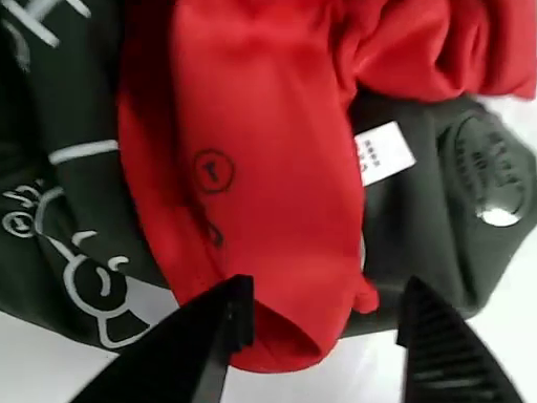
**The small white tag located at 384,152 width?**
1.5 centimetres

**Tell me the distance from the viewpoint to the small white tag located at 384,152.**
14.1 centimetres

